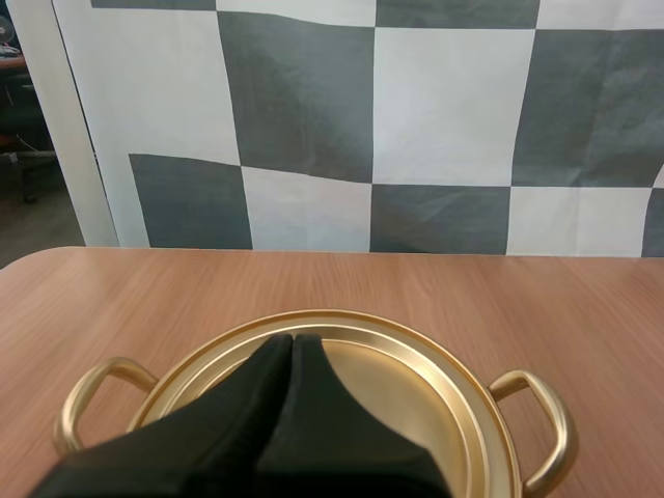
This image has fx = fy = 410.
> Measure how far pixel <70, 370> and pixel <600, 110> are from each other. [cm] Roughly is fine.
~54 cm
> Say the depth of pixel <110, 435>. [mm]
~253 mm
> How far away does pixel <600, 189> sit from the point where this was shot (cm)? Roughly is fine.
~44 cm
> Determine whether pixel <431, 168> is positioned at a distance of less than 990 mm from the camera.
yes
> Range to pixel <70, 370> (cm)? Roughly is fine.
~30 cm
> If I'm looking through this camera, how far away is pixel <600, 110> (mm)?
~414 mm
